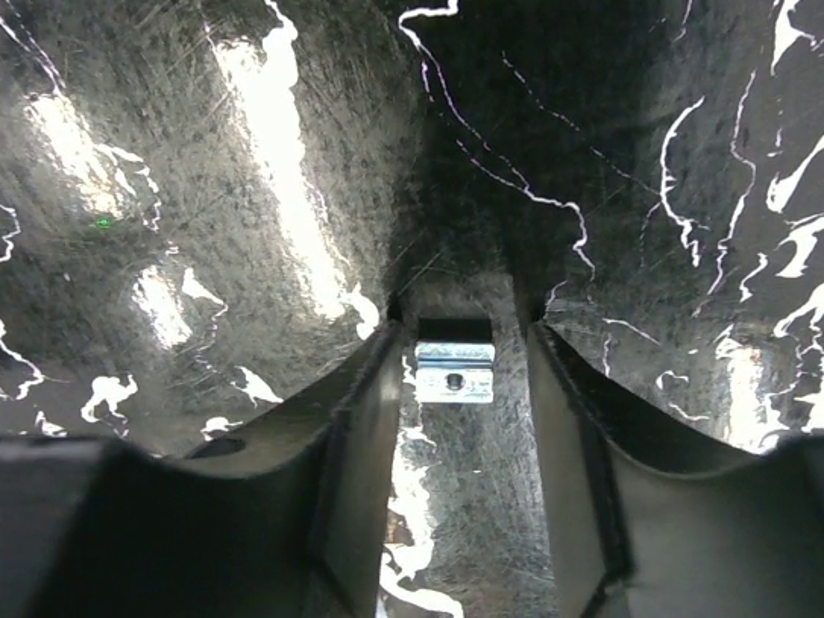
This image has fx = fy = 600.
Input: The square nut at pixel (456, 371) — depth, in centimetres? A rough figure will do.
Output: 15 centimetres
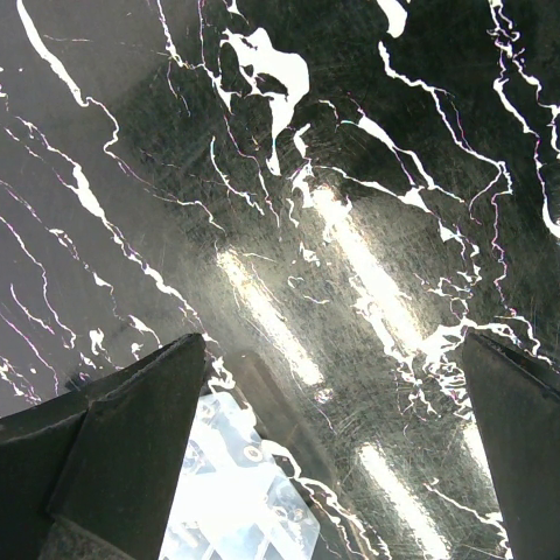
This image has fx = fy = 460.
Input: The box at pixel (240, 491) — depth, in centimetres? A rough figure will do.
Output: 32 centimetres
